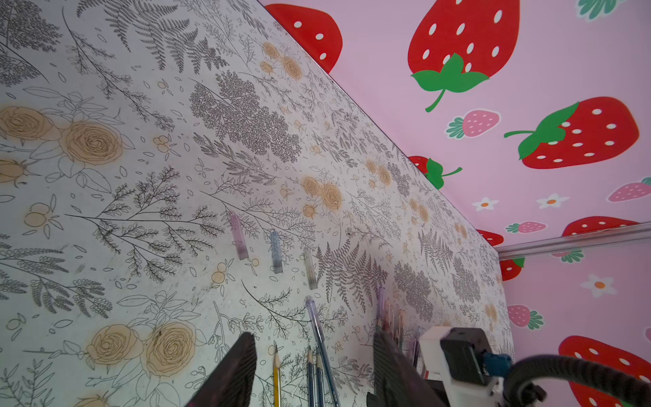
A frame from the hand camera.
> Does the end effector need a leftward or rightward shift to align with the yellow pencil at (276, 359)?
Left.
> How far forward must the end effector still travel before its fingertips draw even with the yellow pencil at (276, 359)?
Still 85 mm.
